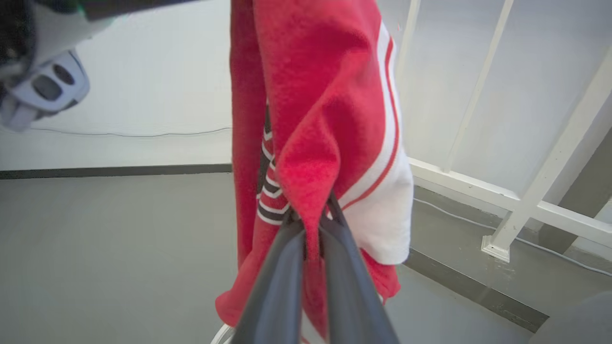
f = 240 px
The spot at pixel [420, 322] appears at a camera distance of 55.5 cm.
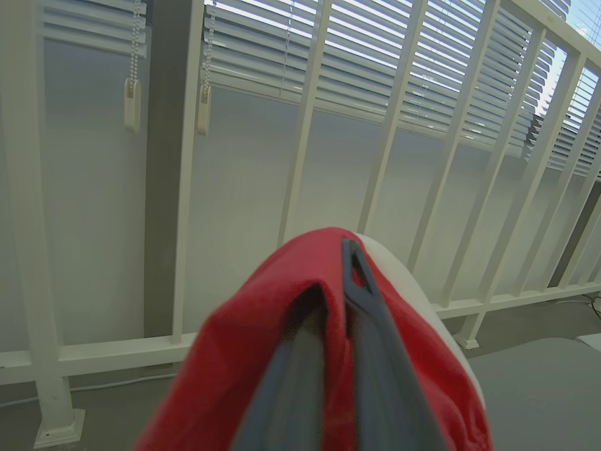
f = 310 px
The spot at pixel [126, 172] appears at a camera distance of 72.3 cm.
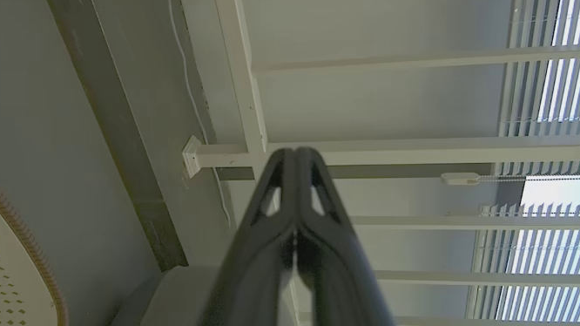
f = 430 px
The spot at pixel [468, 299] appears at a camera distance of 119.1 cm.
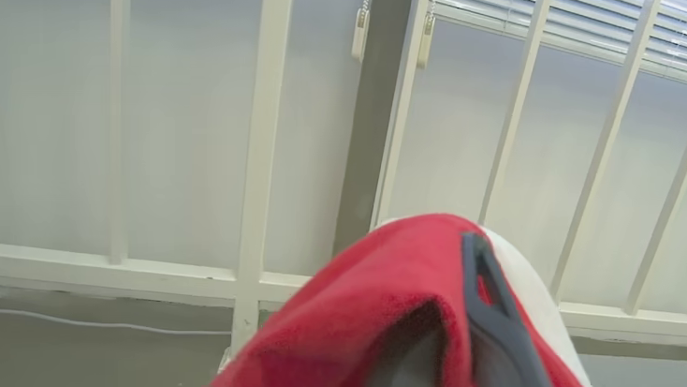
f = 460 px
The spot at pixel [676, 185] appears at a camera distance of 78.5 cm.
